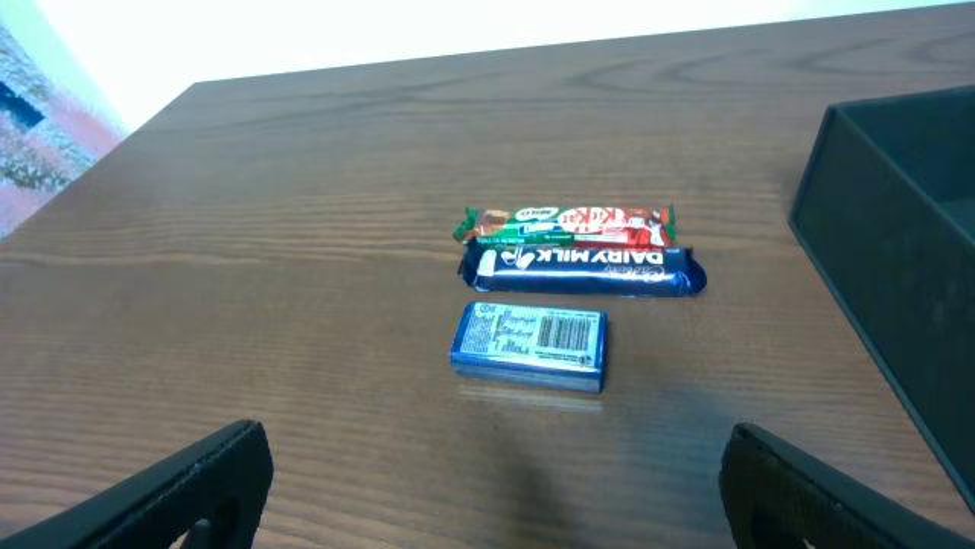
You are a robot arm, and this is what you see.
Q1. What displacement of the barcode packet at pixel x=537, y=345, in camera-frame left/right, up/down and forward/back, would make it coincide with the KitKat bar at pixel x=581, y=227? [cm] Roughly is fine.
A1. Right 3cm; up 6cm; forward 6cm

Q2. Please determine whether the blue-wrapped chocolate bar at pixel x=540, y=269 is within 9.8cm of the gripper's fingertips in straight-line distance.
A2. No

